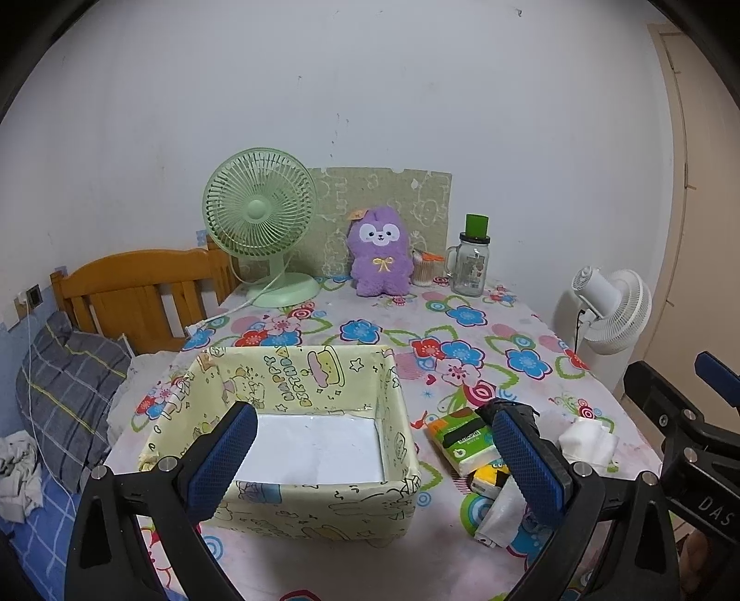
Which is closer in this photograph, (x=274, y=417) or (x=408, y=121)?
(x=274, y=417)

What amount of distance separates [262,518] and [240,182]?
1.615 ft

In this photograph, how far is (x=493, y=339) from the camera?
47.8cm

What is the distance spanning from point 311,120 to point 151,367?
0.696 m

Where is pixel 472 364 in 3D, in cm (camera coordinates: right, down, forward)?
(15.1, 6.3, 41.0)

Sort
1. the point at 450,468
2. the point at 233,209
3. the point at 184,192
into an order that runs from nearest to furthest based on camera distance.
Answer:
the point at 450,468
the point at 233,209
the point at 184,192

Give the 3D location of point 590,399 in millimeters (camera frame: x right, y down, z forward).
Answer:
(326, 114, 324)

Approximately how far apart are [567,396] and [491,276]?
1.664 feet

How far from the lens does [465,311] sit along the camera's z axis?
1.867ft

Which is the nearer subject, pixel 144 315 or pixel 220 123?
pixel 220 123

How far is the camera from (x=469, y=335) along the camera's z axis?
1.597ft

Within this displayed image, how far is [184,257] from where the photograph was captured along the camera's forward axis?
64.4 cm

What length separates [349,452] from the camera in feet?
0.870

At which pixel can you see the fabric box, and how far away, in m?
[305,416], 0.300 m

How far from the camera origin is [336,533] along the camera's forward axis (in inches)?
6.83

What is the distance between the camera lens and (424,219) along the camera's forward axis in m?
0.697

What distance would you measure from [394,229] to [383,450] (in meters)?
0.509

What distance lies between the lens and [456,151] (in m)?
0.611
